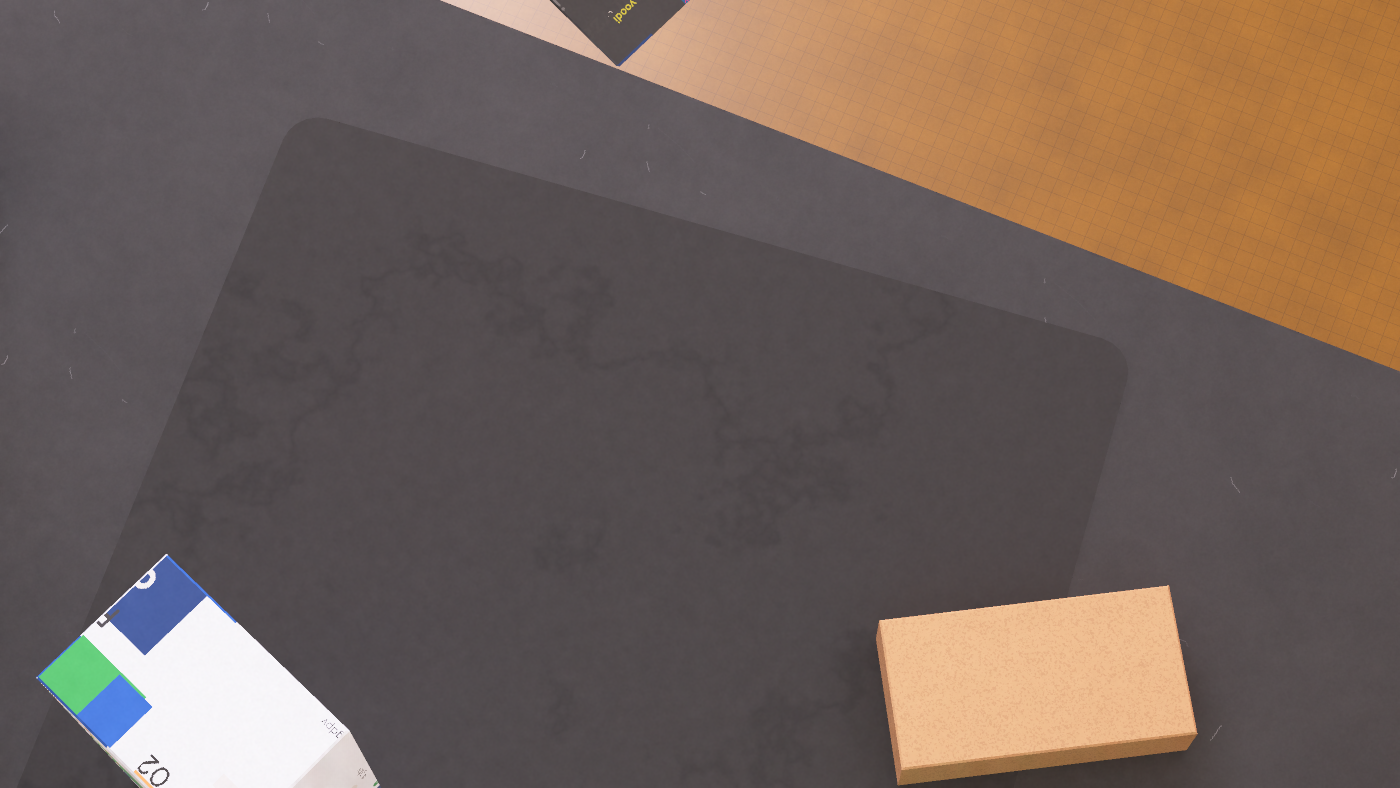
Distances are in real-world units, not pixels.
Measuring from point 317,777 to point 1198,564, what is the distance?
0.388 meters

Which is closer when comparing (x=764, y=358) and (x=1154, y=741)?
(x=1154, y=741)

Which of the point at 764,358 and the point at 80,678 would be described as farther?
the point at 764,358

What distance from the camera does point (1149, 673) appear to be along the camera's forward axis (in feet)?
3.504

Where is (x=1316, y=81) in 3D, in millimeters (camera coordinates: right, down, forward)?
(444, -225, 1939)

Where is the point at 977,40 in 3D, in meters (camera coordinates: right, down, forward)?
(0.201, -0.256, 1.954)

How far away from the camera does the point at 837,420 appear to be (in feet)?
3.734

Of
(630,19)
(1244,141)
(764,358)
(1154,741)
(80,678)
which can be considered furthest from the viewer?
(1244,141)

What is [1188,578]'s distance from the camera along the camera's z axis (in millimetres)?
1112

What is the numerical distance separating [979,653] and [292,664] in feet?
0.918

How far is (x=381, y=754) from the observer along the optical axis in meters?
1.089

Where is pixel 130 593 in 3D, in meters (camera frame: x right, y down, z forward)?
(-0.200, 0.070, 0.945)

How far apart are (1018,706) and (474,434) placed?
10.08 inches

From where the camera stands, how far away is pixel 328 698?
3.602 ft

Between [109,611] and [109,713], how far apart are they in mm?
37

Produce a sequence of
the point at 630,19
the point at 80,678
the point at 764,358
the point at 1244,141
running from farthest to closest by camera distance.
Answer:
the point at 1244,141 → the point at 764,358 → the point at 80,678 → the point at 630,19

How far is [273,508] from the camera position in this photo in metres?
1.127

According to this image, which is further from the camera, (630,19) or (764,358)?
(764,358)

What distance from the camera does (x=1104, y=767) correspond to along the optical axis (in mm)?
1084

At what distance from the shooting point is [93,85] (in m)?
1.199

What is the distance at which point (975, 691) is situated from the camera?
106.6 centimetres

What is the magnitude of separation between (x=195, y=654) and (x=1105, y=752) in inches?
14.41

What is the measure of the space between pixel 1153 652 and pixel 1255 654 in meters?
0.055
